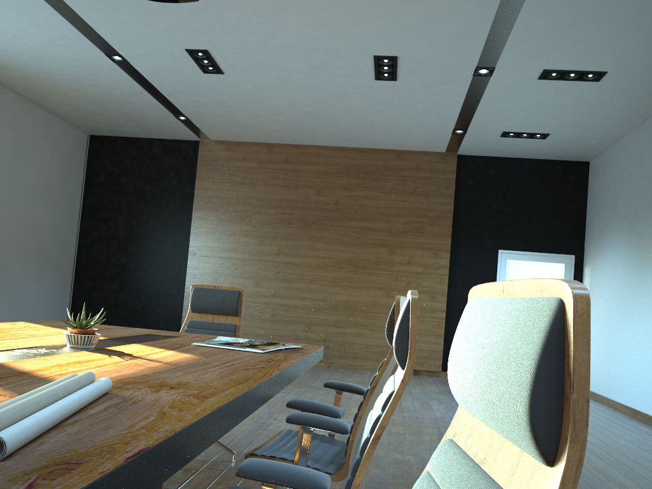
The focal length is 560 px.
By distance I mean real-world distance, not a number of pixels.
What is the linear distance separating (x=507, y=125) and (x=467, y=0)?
10.9ft

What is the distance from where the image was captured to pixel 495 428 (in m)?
0.76

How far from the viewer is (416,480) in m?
3.55

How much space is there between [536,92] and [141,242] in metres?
6.82

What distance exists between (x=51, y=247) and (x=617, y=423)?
8.66 meters

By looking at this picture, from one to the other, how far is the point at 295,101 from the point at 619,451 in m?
5.53

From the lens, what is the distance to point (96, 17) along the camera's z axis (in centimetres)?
566

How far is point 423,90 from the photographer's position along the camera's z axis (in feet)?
22.4

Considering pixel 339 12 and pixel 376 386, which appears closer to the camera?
pixel 376 386

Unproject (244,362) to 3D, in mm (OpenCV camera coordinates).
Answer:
(-330, 374, 2292)

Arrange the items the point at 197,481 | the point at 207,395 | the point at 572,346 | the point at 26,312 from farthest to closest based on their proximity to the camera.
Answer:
the point at 26,312 → the point at 197,481 → the point at 207,395 → the point at 572,346

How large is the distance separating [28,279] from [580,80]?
8.21 meters

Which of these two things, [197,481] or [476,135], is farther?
[476,135]

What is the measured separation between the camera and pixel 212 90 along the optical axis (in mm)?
7434

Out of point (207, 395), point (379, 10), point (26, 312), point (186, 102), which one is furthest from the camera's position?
point (26, 312)

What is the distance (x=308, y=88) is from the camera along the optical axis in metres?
7.06

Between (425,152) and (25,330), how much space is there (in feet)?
25.0

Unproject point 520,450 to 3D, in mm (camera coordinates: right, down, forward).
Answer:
(239, 221, 692)

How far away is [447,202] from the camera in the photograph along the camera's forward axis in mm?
9308

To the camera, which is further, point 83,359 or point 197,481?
point 197,481

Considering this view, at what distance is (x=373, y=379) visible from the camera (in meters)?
2.26

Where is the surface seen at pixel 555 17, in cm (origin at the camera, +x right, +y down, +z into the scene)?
(201, -221, 493)

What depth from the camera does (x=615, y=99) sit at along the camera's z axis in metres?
6.58
